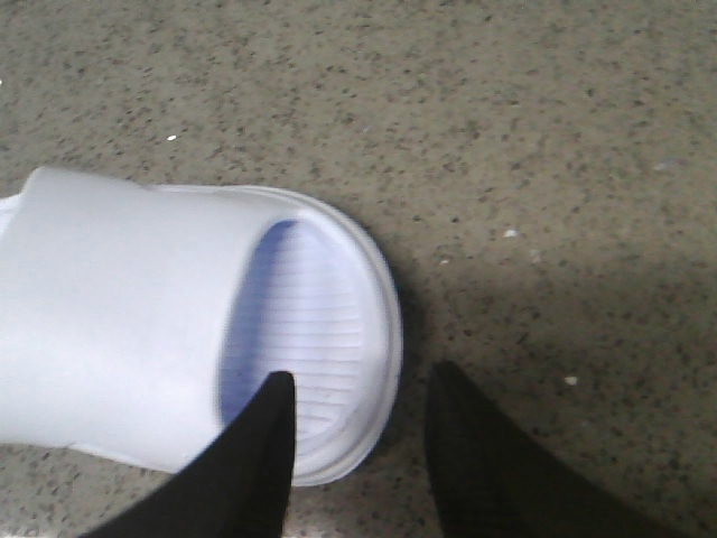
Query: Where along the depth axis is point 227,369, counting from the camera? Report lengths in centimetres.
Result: ~16.0 cm.
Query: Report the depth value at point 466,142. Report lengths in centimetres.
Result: ~20.6 cm.
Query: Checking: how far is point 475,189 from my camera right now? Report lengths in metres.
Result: ~0.199 m.
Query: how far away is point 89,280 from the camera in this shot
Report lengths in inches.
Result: ~6.4 in.
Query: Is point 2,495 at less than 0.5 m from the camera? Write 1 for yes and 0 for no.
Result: 1
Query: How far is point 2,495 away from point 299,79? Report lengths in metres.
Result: ~0.200 m.
